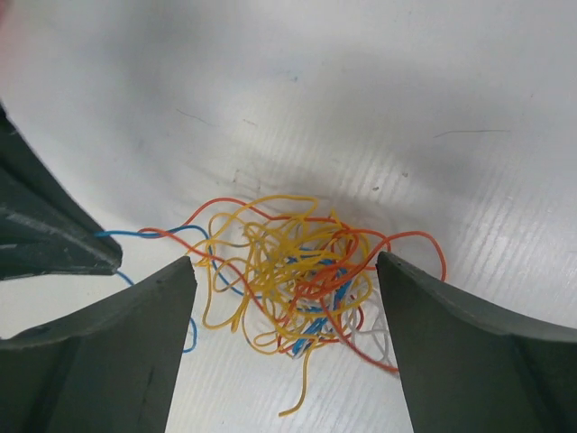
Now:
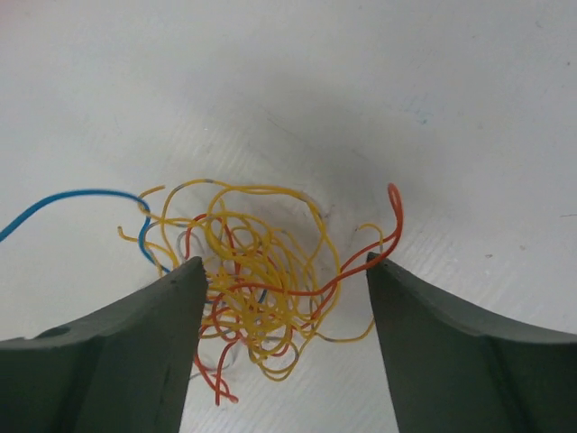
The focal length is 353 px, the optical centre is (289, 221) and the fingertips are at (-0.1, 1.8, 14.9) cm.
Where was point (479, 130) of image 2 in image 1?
[343, 73]
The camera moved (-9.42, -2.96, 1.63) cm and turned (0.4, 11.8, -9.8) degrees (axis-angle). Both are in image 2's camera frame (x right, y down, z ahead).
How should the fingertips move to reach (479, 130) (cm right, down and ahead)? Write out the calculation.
In image 1: (343, 73)
Lens distortion: small
Without the rotation = (343, 73) rotated by (-0.4, -11.8, 9.8) degrees = (294, 83)
Disparity in x = 294 - 479 = -185 px
Pixels from centre = 294 - 289 = 5 px
Depth = (focal length * move right - pixels from centre * move ahead) / disparity = (353 * (-9.42) - 5 * 1.63) / (-185) = (-3325.26 - 8.15) / (-185) = -3333.41 / (-185) = 18.0 cm
Right of the camera = (x - centre x) * depth / focal length = (479 - 289) * 18.0 / 353 = 9.7 cm
Down from the camera = (y - centre y) * depth / focal length = (130 - 221) * 18.0 / 353 = -4.6 cm
Offset = (right, down, depth) - fingertips = (9.7, -4.6, 18.0) - (-0.1, 1.8, 14.9) = (9.8, -6.4, 3.1) cm
If I closed now, would that point be between the fingertips? no
